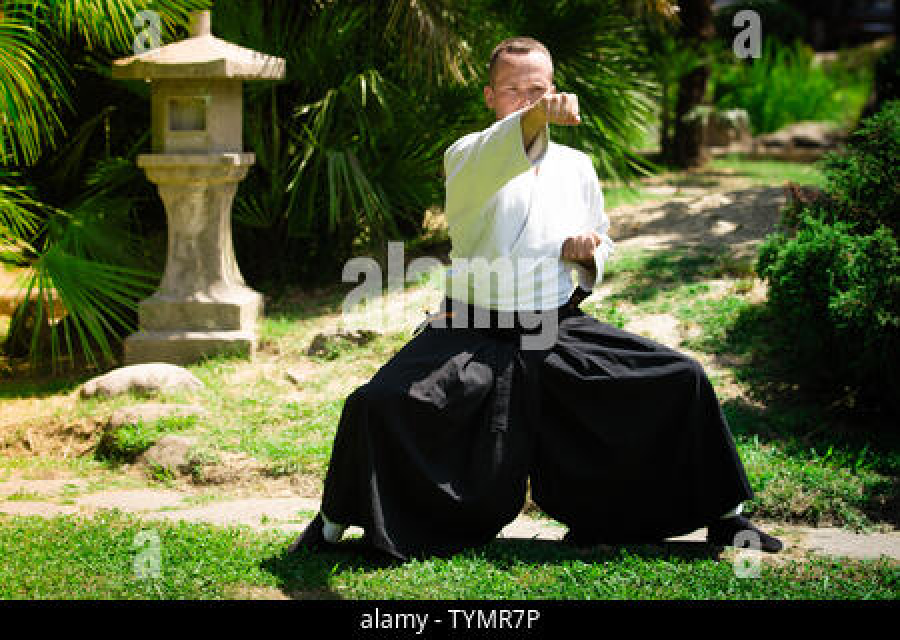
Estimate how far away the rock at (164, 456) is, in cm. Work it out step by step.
Edges: (140, 456), (193, 455)
Actual span: about 25.4 cm
Span in pixels = sqrt((193 - 140)^2 + (456 - 455)^2) = 53 px
Focal length: about 2260 px
Depth = focal length * actual span / span in pixels = 2260 * 25.4 / 53 = 1083.1 cm
